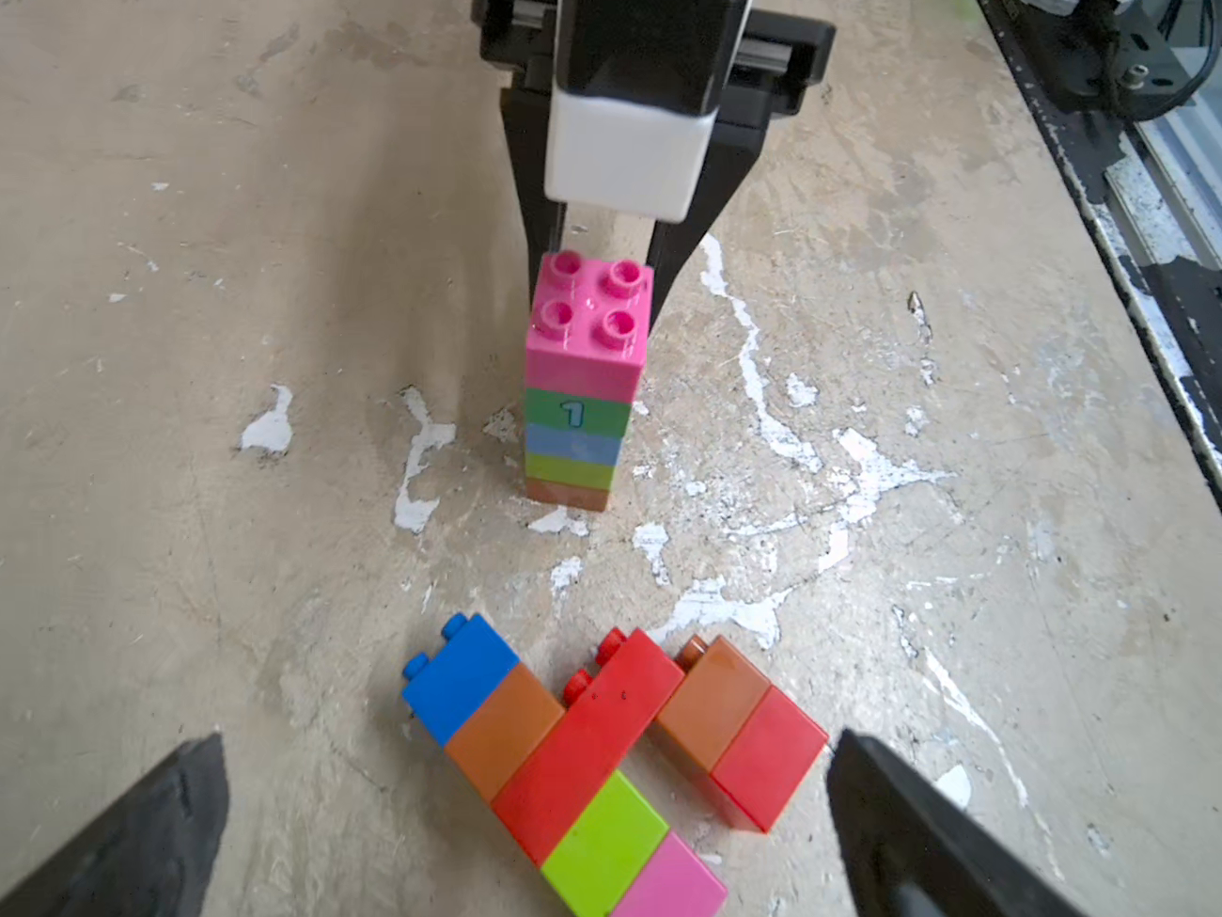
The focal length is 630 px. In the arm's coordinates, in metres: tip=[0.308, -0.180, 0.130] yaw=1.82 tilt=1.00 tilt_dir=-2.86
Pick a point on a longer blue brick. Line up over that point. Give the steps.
Longer blue brick: at (457, 680)
Spot straight below the gripper: (552, 793)
Error right in the picture ~ -0.028 m
Error up in the picture ~ 0.028 m
Picture right, in the arm's axes = (cos(yaw), sin(yaw)) = (cos(1.82), sin(1.82)) = (-0.247, 0.969)
Picture up, in the arm's axes = (-sin(yaw), cos(yaw)) = (-0.969, -0.247)
Move = error right * picture right + error up * picture up = -0.028 * (-0.247, 0.969) + 0.028 * (-0.969, -0.247) = (-0.020, -0.034) m
New position = tip + move = (0.308, -0.180) + (-0.020, -0.034) = (0.288, -0.214) m
Length of the move = sqrt((-0.020)**2 + (-0.034)**2) = 0.039 m
Lined up to begin with (within 0.02 m)? 0.039 >= 0.02, so no
